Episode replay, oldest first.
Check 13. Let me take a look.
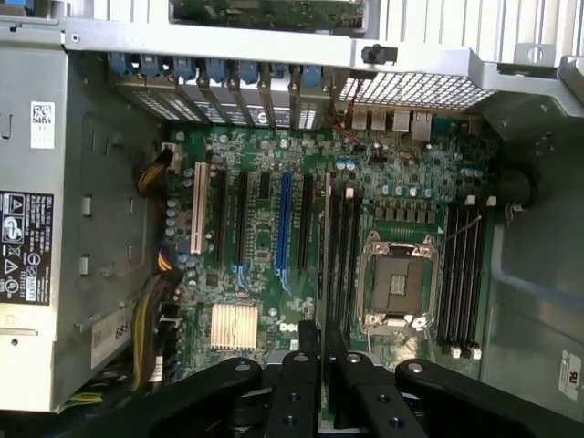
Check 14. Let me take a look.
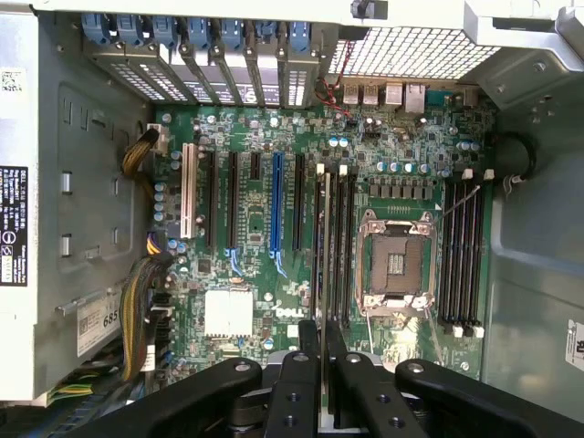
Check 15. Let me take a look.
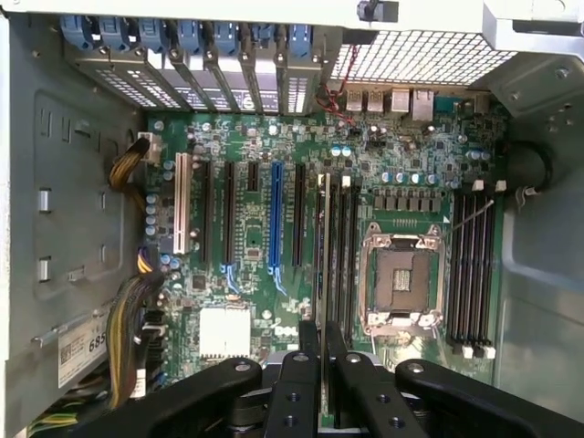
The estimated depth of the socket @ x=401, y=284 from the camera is 13 inches.
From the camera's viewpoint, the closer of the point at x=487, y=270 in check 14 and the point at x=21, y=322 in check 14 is the point at x=21, y=322 in check 14.
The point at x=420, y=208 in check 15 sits 13 inches from the camera.
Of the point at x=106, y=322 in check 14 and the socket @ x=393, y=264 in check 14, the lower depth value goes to the point at x=106, y=322 in check 14.
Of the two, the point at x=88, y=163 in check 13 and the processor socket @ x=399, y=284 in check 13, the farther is the processor socket @ x=399, y=284 in check 13.
